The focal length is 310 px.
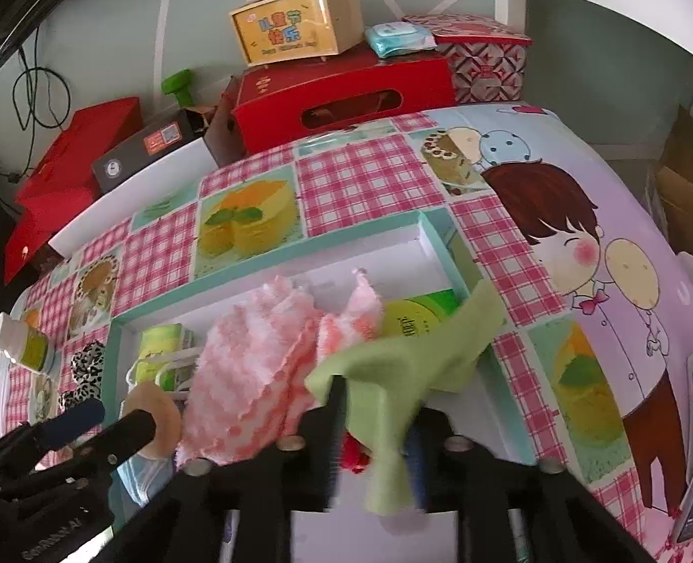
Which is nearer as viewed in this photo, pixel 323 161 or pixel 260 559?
pixel 260 559

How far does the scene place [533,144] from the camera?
0.271 m

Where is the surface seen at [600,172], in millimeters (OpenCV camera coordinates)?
(265, -123, 232)

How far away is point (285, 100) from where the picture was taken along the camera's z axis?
388 mm

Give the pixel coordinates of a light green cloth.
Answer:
(405, 366)

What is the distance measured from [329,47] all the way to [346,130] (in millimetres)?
201

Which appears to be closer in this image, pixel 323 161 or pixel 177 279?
pixel 177 279

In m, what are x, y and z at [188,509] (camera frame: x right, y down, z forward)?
(-0.037, 0.050, 0.049)

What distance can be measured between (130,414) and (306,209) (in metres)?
0.223

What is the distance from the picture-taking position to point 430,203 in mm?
257

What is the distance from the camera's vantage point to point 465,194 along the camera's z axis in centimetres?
25.7

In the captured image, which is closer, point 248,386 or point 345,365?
point 345,365

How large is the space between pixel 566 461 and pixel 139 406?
268 mm

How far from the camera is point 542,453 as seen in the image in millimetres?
136

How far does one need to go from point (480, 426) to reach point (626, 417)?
0.108 metres

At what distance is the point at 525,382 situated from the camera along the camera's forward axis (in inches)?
6.41

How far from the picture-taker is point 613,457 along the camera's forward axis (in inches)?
4.54

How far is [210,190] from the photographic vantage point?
0.337m
